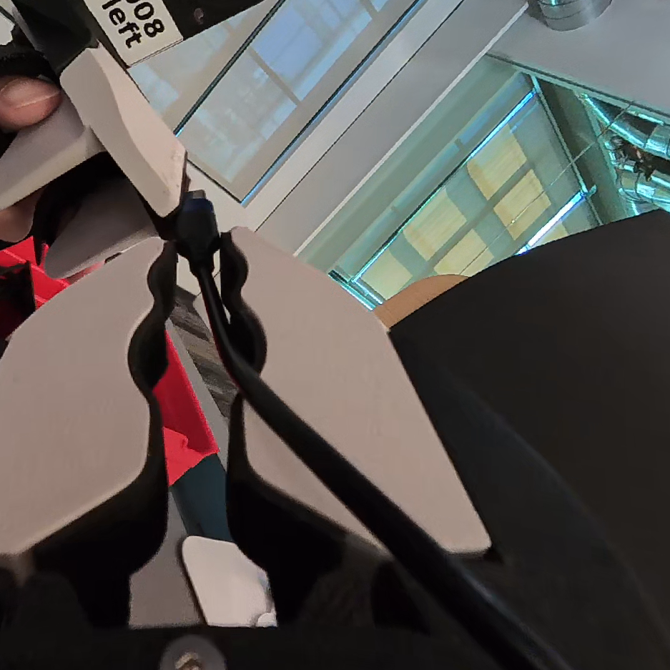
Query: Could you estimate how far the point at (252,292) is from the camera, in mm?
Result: 105
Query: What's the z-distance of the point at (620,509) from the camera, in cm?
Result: 42.7
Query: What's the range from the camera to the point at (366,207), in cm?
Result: 387.1
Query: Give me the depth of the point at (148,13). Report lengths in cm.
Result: 22.6
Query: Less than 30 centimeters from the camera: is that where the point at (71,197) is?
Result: Yes
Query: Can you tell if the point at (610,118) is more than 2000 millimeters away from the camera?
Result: Yes
